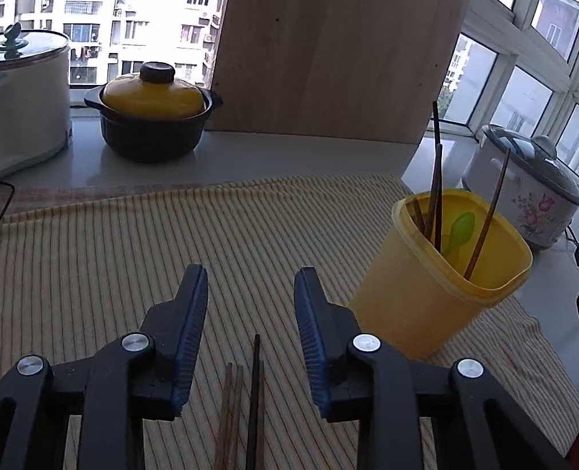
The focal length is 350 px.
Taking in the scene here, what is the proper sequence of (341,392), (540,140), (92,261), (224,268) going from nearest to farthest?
(341,392) → (92,261) → (224,268) → (540,140)

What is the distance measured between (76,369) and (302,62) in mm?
591

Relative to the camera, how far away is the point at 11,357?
0.659 feet

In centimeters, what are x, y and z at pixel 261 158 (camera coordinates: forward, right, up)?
(54.6, -4.3, 12.0)

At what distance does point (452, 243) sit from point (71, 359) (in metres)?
0.357

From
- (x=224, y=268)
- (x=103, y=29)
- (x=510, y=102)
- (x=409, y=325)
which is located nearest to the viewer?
(x=409, y=325)

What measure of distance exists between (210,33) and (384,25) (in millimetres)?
328

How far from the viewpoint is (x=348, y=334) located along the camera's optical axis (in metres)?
0.089

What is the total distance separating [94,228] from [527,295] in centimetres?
63.1

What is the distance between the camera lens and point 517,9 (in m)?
0.825

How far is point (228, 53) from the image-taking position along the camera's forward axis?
0.489 meters

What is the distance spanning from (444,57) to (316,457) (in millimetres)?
805

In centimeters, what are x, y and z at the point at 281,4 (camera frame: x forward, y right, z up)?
(46.7, -0.3, 35.8)

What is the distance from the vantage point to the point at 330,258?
0.411m

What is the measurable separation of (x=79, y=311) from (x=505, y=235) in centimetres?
39.8

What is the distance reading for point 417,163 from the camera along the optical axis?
73.5 centimetres

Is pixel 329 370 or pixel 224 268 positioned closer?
pixel 329 370

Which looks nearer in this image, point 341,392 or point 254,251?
point 341,392

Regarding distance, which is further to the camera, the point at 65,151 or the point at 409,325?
the point at 65,151

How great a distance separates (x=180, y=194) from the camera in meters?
0.407

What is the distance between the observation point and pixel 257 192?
0.457 metres

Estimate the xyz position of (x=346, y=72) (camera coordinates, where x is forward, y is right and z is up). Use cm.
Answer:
(60.5, 11.3, 29.9)

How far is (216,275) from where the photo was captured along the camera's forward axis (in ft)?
1.121
